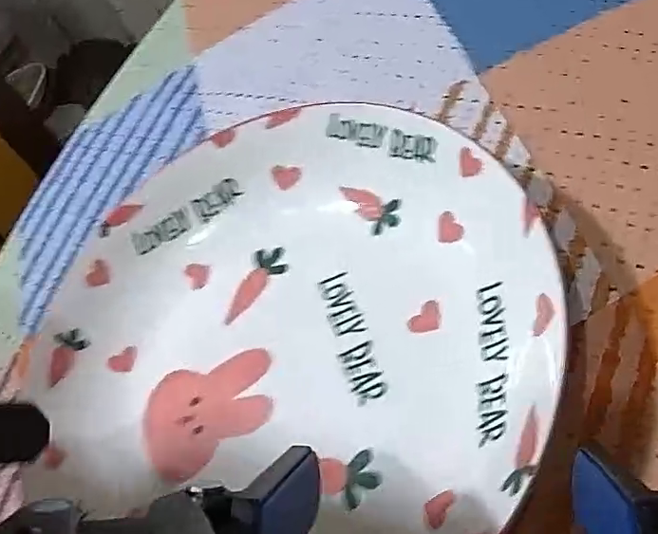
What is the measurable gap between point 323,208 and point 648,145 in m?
0.125

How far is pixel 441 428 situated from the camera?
0.209 meters

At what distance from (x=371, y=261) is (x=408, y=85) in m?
0.096

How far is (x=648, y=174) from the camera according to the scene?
0.766 feet

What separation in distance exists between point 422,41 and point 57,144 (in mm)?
343

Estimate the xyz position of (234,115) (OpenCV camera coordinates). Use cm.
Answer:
(-4.8, -7.4, 34.1)

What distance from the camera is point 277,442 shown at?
230 millimetres

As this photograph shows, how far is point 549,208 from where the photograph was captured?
0.243 m

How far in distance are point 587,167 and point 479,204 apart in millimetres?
51

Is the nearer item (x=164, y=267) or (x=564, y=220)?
(x=564, y=220)

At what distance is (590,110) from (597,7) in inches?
2.59

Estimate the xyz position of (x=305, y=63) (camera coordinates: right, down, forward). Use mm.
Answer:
(-14, -101, 342)

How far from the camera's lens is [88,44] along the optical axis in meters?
2.031

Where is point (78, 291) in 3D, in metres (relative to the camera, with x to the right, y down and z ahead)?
(-0.103, 0.009, 0.277)

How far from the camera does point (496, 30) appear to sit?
0.303m

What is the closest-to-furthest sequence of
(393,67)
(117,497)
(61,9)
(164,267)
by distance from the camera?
(117,497), (164,267), (393,67), (61,9)

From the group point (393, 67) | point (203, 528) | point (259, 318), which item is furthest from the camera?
point (393, 67)

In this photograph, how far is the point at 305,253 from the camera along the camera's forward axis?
0.266 metres

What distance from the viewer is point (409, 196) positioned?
0.252 m

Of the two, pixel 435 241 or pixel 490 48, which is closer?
pixel 435 241

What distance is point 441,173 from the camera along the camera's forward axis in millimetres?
242

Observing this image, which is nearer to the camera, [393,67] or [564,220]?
[564,220]

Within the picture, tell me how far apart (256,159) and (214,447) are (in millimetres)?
113
